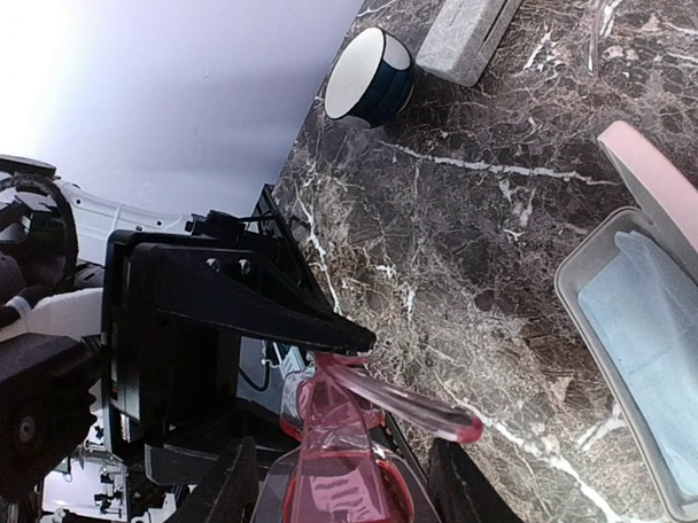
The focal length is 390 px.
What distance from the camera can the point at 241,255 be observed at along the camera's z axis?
0.547 ft

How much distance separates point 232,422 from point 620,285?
0.686 ft

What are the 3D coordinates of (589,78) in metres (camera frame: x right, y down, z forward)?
(0.167, -0.126, 0.218)

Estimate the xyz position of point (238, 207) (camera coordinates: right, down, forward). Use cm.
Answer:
(-21.6, -10.6, 74.4)

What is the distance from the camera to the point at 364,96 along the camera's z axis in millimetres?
354

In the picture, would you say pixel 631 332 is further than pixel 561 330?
No

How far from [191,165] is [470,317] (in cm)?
58.6

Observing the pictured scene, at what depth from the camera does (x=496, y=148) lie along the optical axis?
0.283 meters

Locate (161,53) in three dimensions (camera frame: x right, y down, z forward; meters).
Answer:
(-0.311, -0.346, 0.541)

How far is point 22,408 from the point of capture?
0.237 ft

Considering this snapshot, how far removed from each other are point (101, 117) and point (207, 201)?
26.0 cm

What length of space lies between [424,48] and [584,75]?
0.162 meters

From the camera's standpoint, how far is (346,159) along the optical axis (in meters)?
0.486

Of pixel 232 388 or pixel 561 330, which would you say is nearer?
pixel 232 388

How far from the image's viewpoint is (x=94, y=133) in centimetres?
57.1

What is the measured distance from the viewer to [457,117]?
0.327 metres

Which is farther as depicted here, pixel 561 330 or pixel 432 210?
pixel 432 210

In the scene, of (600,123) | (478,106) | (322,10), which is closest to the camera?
(600,123)

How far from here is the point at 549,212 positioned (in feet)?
0.769

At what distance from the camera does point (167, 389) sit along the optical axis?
0.455 feet

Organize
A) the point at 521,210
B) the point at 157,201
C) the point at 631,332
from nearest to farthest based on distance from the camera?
1. the point at 631,332
2. the point at 521,210
3. the point at 157,201

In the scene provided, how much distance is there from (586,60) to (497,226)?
14.2 centimetres

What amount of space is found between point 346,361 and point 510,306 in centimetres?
15.9
